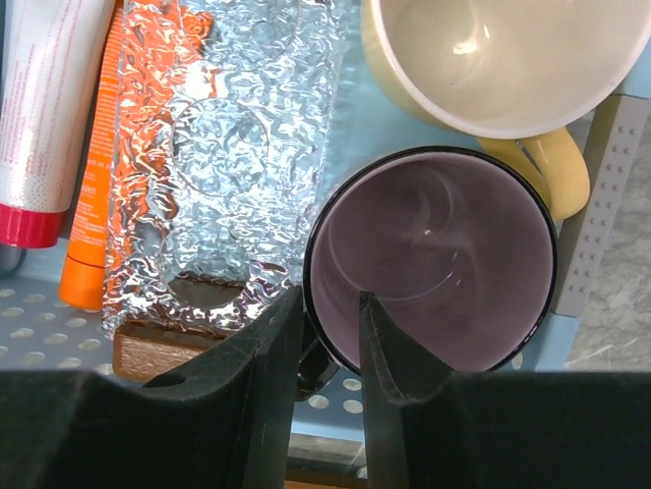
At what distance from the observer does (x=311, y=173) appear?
0.158 metres

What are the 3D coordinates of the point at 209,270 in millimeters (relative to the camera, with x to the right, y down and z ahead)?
(-45, 10, 174)

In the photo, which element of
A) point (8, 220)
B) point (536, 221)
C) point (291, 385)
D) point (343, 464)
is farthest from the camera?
point (343, 464)

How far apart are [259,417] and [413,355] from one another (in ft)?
0.105

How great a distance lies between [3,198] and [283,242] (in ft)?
0.465

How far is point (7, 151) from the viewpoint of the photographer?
207mm

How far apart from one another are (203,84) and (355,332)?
4.06 inches

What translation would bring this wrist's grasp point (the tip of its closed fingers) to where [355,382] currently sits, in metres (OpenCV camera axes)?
(0.012, 0.042, 0.044)

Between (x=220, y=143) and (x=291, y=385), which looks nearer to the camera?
(x=291, y=385)

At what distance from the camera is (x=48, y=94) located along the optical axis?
0.201m

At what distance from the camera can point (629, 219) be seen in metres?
0.233

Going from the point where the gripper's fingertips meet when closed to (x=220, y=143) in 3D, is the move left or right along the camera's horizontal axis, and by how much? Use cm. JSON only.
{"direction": "left", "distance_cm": 3.9}

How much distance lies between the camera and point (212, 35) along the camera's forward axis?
15.2 centimetres

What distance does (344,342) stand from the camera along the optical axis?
15.7cm

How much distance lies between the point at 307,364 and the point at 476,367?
6.3cm

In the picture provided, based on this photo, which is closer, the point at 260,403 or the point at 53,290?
the point at 260,403

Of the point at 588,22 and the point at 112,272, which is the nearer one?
the point at 588,22

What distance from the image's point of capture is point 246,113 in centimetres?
15.6

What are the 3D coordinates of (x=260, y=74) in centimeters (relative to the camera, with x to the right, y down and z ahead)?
(-2.2, -5.9, 15.4)

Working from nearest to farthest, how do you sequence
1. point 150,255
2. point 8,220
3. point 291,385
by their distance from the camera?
point 291,385 → point 150,255 → point 8,220

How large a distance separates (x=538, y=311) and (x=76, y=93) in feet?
0.709

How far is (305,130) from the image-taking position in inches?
6.10

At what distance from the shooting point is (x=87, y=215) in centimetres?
20.7

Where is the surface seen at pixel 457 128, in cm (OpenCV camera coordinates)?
(3.8, -3.3, 12.5)

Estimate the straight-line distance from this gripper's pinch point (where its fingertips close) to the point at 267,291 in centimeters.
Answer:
3.2

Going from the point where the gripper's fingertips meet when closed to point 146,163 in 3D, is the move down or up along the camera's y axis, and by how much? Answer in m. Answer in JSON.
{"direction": "up", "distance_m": 0.047}
